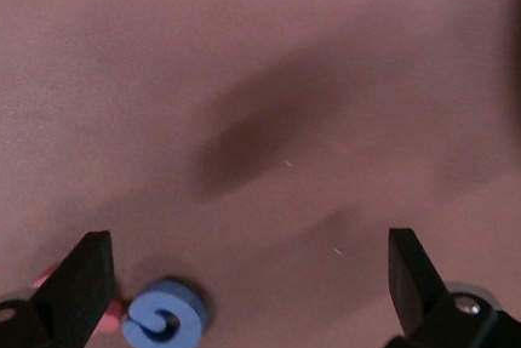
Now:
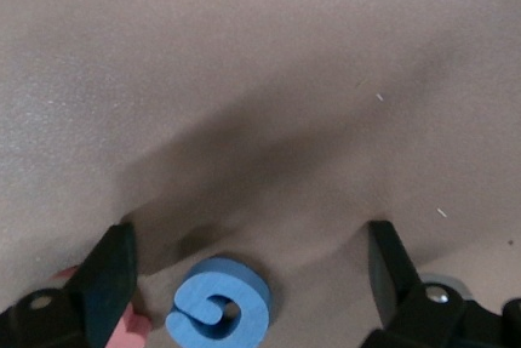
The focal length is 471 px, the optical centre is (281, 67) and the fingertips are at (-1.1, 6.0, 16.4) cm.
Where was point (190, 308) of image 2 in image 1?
[141, 319]
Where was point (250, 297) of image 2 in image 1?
[188, 313]
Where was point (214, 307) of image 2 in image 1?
[160, 319]
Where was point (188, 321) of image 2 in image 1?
[139, 329]
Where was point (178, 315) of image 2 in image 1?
[132, 324]
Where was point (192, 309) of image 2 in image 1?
[142, 320]
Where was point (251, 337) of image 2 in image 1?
[187, 342]
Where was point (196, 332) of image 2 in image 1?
[146, 337]
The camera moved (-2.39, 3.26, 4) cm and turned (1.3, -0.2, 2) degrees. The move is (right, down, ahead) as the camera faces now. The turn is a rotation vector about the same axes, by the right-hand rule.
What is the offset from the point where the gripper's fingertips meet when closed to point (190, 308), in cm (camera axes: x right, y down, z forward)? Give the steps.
Match in image 1: (141, 319)
Lens distortion: small
With the camera's turn undone = (141, 319) rotated by (-1.3, 0.2, -2) degrees = (150, 337)
Disparity in x = 150 - 190 = -40 px
Pixels from centre = 150 - 281 = -131 px
Depth = (focal length × move right - pixels from centre × move ahead) / disparity = (471 × (-2.39) - (-131) × 4) / (-40) = (-1125.69 - (-524)) / (-40) = -601.69 / (-40) = 15.0 cm
Right of the camera = (x - centre x) × depth / focal length = (190 - 281) × 15.0 / 471 = -2.9 cm
Down from the camera = (y - centre y) × depth / focal length = (308 - 67) × 15.0 / 471 = 7.7 cm
Offset = (right, down, depth) - fingertips = (-2.9, 7.7, 15.0) - (-1.1, 6.0, 16.4) = (-1.8, 1.7, -1.4) cm
Between the fingers? maybe
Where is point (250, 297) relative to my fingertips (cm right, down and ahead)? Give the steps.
Match in image 1: (188, 313)
Lens distortion: small
With the camera's turn undone = (188, 313) rotated by (-1.3, 0.2, -2) degrees = (197, 330)
Disparity in x = 197 - 250 = -53 px
Pixels from centre = 197 - 281 = -84 px
Depth = (focal length × move right - pixels from centre × move ahead) / disparity = (471 × (-2.39) - (-84) × 4) / (-53) = (-1125.69 - (-336)) / (-53) = -789.69 / (-53) = 14.9 cm
Right of the camera = (x - centre x) × depth / focal length = (250 - 281) × 14.9 / 471 = -1.0 cm
Down from the camera = (y - centre y) × depth / focal length = (297 - 67) × 14.9 / 471 = 7.3 cm
Offset = (right, down, depth) - fingertips = (-1.0, 7.3, 14.9) - (-1.1, 6.0, 16.4) = (0.1, 1.3, -1.5) cm
Between the fingers? maybe
